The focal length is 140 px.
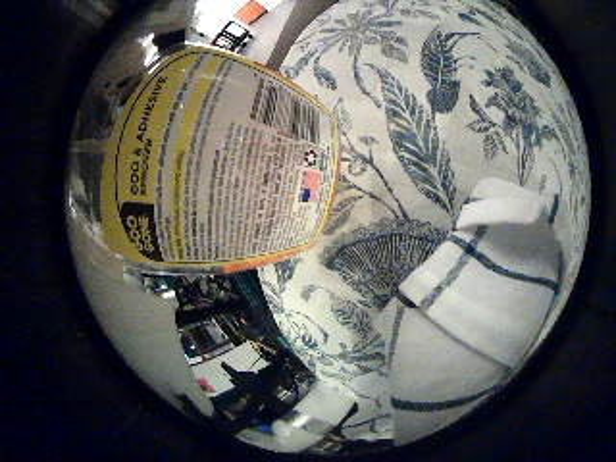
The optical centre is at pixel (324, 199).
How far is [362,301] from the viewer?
96 mm

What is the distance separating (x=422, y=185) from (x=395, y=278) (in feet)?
0.215

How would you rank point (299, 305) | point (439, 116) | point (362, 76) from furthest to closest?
1. point (299, 305)
2. point (362, 76)
3. point (439, 116)

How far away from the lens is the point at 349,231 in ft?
0.342

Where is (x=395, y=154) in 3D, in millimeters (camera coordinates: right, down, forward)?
(45, -26, 90)

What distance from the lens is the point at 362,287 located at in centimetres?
9.7

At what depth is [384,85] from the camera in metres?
0.092

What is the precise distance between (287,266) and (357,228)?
8.4 centimetres

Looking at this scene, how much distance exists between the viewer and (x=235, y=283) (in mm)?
306

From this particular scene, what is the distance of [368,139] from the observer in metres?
0.099

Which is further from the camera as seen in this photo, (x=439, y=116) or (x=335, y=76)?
(x=335, y=76)

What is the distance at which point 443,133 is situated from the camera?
0.074 meters

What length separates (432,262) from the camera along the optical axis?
5.4 centimetres

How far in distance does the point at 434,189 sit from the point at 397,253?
0.048 meters

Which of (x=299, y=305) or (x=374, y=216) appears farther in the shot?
(x=299, y=305)

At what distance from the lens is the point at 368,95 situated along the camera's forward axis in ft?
0.323

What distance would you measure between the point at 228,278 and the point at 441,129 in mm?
534

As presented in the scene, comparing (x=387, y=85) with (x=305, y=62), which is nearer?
(x=387, y=85)

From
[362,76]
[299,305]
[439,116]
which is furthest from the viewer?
[299,305]

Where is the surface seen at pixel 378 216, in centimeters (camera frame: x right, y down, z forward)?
(3.4, 1.6, 9.5)

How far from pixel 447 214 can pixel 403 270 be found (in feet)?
0.154

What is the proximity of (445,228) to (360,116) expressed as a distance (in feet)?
0.323

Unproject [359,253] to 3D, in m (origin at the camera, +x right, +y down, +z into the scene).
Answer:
(0.023, 0.044, 0.100)
